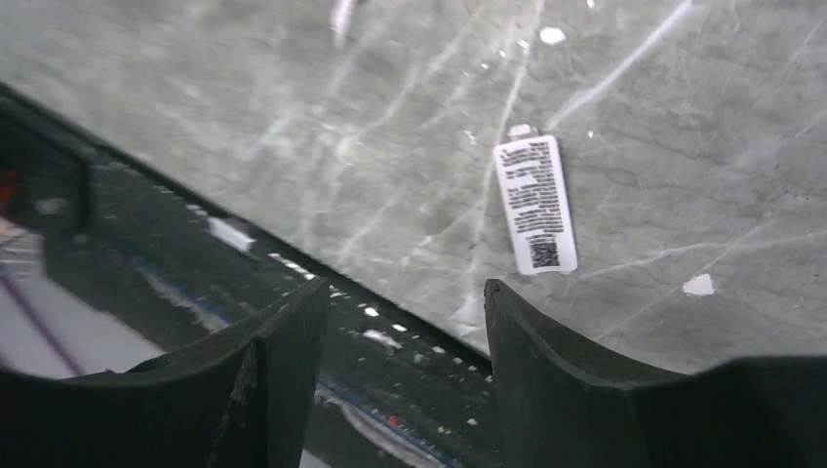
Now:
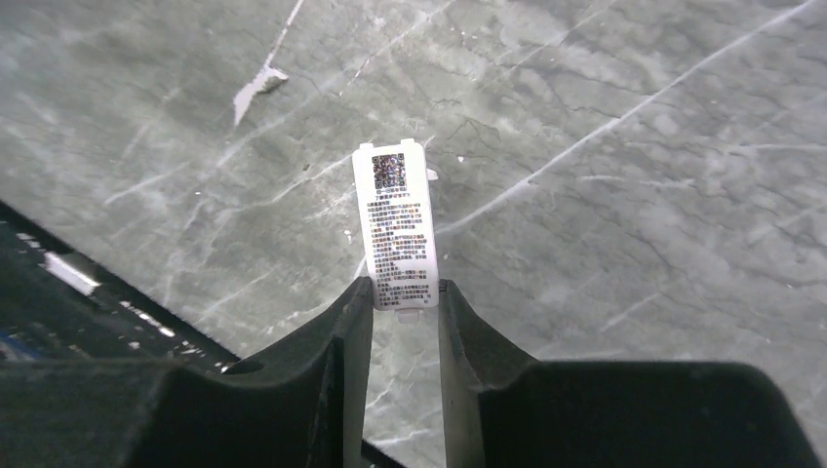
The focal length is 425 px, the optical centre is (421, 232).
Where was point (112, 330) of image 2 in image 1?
[268, 282]
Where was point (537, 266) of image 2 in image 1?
[723, 118]
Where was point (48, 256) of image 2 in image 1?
[211, 222]
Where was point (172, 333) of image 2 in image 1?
[316, 279]
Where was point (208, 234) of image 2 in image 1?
[332, 169]
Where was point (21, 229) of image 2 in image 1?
[191, 201]
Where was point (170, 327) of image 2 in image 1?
[313, 272]
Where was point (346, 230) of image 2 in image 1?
[467, 130]
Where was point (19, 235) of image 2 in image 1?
[188, 206]
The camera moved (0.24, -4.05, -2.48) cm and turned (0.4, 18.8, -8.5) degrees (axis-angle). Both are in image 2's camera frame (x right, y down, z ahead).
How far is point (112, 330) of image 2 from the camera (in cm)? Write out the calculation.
In image 1: (268, 282)
Lens distortion: small
With the camera's turn undone = (268, 282) rotated by (-0.4, -18.8, 8.5) degrees = (74, 256)
Disparity in y = 256 - 330 = -74 px
Pixels from centre = 256 - 232 = 24 px
Depth = (focal length * move down - pixels from centre * move ahead) / disparity = (425 * (-4.05) - 24 * (-2.48)) / (-74) = (-1721.25 - (-59.52)) / (-74) = -1661.73 / (-74) = 22.5 cm
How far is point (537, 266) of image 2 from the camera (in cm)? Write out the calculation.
In image 1: (723, 118)
Lens distortion: small
With the camera's turn undone = (723, 118) rotated by (-0.4, -18.8, 8.5) degrees = (558, 168)
Disparity in y = 168 - 266 = -98 px
Pixels from centre = 168 - 232 = -64 px
Depth = (focal length * move down - pixels from centre * move ahead) / disparity = (425 * (-4.05) - (-64) * (-2.48)) / (-98) = (-1721.25 - 158.72) / (-98) = -1879.97 / (-98) = 19.2 cm
